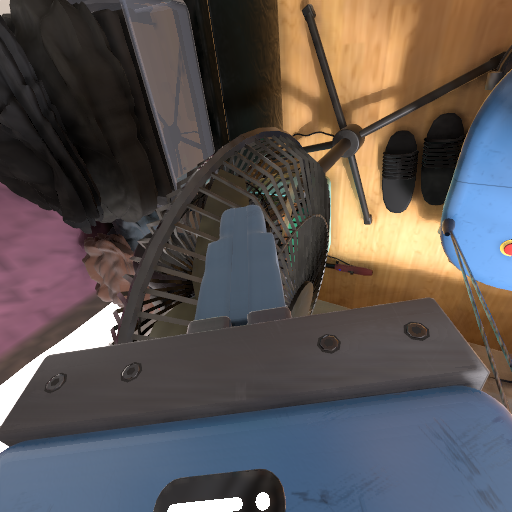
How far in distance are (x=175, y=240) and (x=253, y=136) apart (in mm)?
209

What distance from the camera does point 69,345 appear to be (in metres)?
1.032

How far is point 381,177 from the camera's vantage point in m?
1.012

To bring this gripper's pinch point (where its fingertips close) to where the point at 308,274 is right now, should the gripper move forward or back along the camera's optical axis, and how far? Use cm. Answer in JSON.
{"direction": "forward", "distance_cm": 22.1}

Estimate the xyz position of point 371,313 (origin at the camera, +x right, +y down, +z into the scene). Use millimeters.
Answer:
(26, 13, 65)

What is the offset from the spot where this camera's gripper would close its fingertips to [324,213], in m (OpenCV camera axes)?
(0.095, -0.042, 0.229)

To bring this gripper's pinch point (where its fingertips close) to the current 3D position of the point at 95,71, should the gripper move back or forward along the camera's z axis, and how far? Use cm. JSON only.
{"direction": "forward", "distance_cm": 36.2}

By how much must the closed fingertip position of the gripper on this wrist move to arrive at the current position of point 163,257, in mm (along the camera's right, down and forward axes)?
(-127, 16, 260)

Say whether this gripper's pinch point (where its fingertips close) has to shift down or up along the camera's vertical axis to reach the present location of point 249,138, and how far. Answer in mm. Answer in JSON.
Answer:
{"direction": "up", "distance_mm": 98}

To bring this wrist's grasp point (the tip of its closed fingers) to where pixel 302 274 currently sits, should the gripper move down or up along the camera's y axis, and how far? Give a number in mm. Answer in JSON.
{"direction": "down", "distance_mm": 36}

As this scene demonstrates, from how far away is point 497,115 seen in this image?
57.0 centimetres

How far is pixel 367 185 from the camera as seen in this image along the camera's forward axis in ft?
3.455

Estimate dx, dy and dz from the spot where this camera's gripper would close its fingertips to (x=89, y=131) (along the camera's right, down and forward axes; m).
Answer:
(-0.313, -0.224, 0.401)

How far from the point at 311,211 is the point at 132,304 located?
0.212 m

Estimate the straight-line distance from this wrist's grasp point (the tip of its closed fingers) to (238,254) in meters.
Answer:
0.044

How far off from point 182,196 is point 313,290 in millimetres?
273

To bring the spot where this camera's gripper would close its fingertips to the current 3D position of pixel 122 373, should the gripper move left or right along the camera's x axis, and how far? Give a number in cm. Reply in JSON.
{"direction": "left", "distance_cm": 2.4}

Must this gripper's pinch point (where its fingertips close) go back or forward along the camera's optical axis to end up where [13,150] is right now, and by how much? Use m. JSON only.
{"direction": "forward", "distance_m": 0.348}

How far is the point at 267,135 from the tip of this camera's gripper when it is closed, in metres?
0.188

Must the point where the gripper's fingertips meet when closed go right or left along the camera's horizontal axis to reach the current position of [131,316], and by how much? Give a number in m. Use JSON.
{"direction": "left", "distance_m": 0.086}
